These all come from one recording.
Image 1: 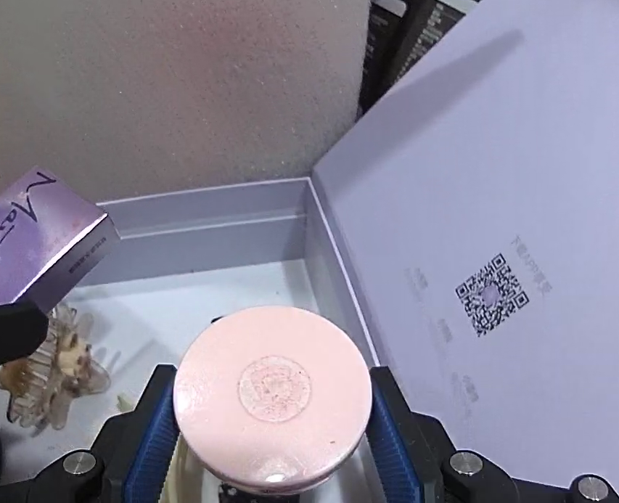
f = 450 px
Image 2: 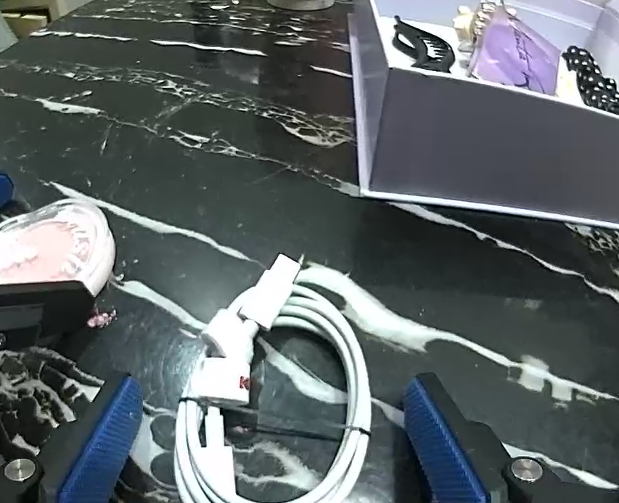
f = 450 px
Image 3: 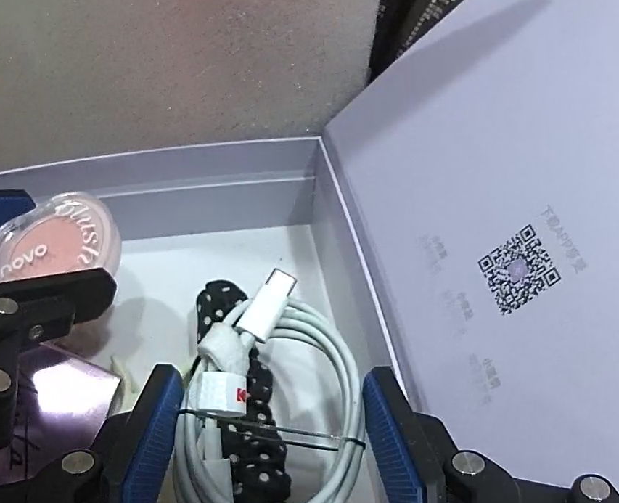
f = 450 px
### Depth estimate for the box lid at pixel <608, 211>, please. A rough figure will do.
I'd say 95 mm.

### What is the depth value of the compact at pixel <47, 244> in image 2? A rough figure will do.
143 mm from the camera.

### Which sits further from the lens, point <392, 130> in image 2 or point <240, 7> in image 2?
Point <240, 7> in image 2 is more distant.

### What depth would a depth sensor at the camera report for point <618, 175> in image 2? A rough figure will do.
That's 156 mm.

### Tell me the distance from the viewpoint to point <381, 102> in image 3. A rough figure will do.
It's about 174 mm away.

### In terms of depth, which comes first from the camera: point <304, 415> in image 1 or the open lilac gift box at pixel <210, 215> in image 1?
Point <304, 415> in image 1 is closer.

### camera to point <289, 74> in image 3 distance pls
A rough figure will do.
About 179 mm from the camera.

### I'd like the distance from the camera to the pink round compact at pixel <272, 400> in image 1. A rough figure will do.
About 103 mm.

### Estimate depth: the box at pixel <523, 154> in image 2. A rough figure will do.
I'd estimate 154 mm.

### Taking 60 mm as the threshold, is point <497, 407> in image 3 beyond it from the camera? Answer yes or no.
yes

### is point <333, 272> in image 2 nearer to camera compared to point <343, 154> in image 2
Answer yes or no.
yes

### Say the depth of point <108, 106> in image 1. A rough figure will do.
Point <108, 106> in image 1 sits about 189 mm away.

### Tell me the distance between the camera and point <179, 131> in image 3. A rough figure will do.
Maybe 198 mm.

